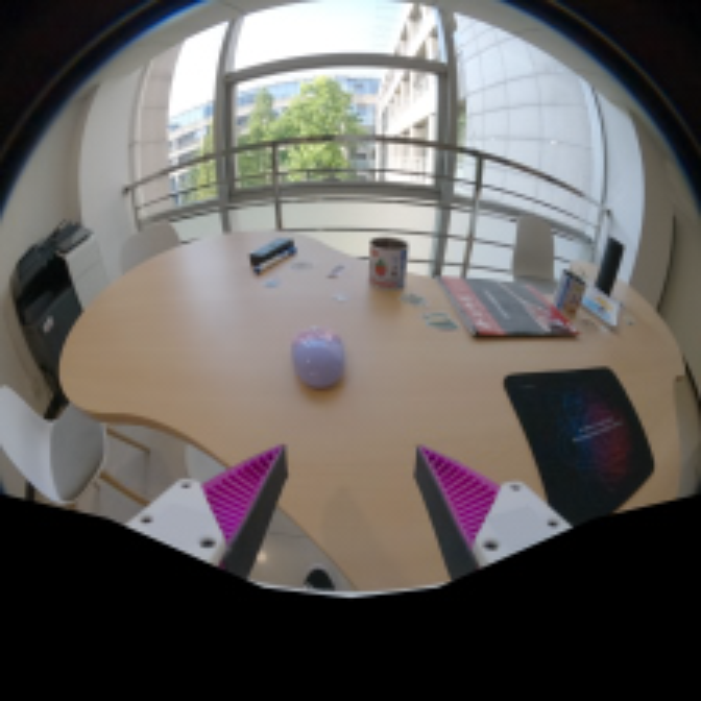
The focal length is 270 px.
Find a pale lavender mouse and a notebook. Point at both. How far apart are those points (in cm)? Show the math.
Pale lavender mouse: pixel (320, 358), depth ≈ 31.2 cm
Notebook: pixel (496, 305), depth ≈ 47.0 cm
Difference across the image ≈ 32.7 cm
Depth difference = 47.0 - 31.2 = 15.8 cm
Total distance = √(difference across the image² + depth difference²) = √(32.7² + 15.8²) = 36.3 cm
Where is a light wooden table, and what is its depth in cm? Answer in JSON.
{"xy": [220, 361], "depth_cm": 35.2}
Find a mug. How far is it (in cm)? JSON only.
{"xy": [389, 261], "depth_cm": 47.0}
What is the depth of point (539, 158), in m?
1.266
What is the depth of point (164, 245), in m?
1.065
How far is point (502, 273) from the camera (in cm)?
181.9
